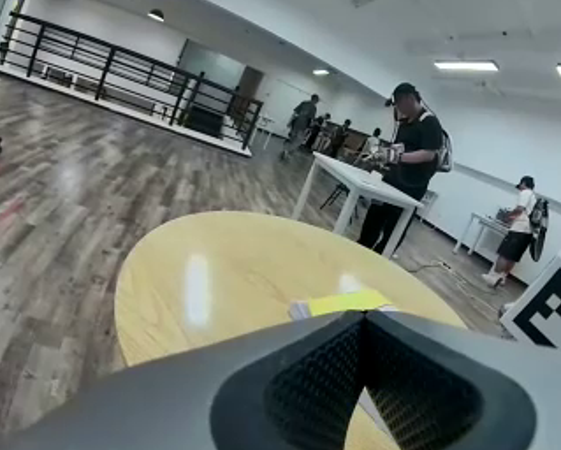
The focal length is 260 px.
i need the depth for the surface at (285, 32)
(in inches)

Roughly 154.4 inches.

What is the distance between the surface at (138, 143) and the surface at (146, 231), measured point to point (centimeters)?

Roughly 197.4 centimeters.

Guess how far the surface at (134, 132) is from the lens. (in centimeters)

Roughly 348.6 centimeters.

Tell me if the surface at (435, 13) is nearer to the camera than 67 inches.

No.

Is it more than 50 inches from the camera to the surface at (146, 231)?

Yes.

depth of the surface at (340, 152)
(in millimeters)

Roughly 5052 millimeters.

